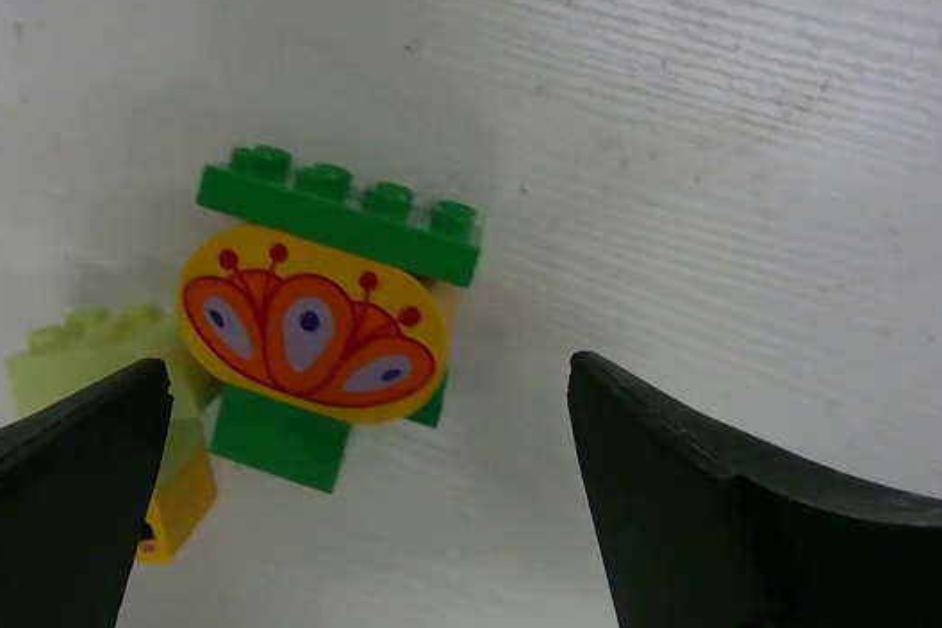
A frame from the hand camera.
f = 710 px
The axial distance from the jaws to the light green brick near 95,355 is 0.013 metres.
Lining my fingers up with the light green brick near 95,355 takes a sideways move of 0.065 metres left.
